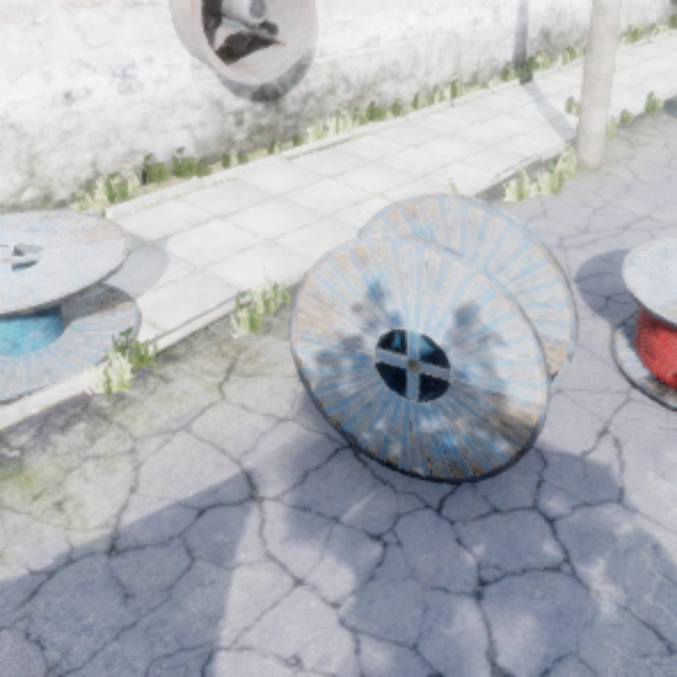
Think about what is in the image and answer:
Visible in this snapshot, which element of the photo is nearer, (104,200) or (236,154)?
(104,200)

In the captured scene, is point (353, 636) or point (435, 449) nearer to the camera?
point (353, 636)

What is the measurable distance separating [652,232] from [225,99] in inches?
269

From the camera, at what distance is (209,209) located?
1049cm

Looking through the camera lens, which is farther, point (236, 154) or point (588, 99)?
point (236, 154)

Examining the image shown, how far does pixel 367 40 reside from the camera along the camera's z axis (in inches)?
513

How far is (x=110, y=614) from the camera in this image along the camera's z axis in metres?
5.42

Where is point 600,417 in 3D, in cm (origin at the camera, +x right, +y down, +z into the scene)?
(237, 70, 652)

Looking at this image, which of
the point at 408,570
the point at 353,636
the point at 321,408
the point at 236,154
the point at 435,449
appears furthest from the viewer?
the point at 236,154

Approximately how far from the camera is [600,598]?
5.10 m

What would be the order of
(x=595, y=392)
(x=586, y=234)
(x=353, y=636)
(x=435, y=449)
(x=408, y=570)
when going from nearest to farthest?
1. (x=353, y=636)
2. (x=408, y=570)
3. (x=435, y=449)
4. (x=595, y=392)
5. (x=586, y=234)

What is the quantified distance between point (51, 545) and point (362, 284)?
274 centimetres

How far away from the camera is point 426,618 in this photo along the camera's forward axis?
16.8 ft

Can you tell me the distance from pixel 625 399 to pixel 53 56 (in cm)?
799

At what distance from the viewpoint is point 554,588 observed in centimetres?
520

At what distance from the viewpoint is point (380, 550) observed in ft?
18.4

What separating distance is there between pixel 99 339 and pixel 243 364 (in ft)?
4.82

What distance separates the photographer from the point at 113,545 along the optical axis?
586 cm

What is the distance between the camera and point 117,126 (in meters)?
10.6

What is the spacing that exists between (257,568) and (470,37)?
1295 cm

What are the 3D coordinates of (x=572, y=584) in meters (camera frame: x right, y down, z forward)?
(1.64, 1.64, 5.21)

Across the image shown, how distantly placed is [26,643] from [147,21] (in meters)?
7.83

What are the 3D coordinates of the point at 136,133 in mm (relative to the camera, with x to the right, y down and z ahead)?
(-2793, -2972, 10788)
